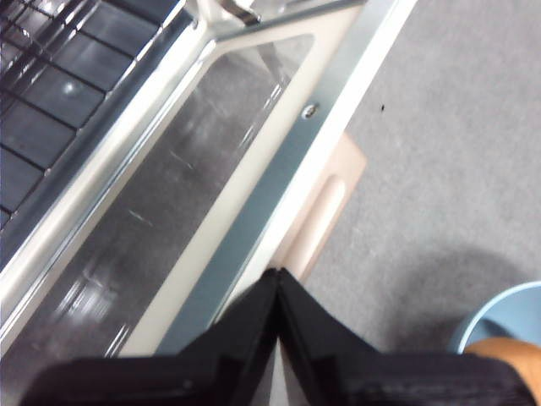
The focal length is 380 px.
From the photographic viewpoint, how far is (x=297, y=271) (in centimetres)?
13.6

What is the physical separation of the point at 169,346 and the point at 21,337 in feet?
0.630

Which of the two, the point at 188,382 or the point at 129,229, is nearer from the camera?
the point at 188,382

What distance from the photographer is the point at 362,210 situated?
0.278 metres

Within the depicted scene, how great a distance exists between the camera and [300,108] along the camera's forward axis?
5.55 inches

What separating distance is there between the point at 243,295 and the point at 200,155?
191mm

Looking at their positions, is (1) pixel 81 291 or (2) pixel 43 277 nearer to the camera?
(2) pixel 43 277

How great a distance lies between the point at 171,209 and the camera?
27.7 centimetres

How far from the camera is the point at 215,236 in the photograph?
13.6cm

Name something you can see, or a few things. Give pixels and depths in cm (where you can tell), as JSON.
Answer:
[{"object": "beige handle", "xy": [325, 212], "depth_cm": 14.6}, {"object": "wire rack", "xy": [59, 76]}]

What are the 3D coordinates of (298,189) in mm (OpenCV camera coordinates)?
(7, -5, 122)

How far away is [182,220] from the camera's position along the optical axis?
0.275 metres

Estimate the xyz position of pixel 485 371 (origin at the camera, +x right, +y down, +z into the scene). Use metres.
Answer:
(0.029, 0.023, 0.054)

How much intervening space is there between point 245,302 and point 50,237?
16.0 centimetres

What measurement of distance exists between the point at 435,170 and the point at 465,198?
0.095 feet

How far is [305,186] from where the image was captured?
0.405 feet

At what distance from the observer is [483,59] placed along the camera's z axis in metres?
0.315

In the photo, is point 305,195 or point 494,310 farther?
point 494,310
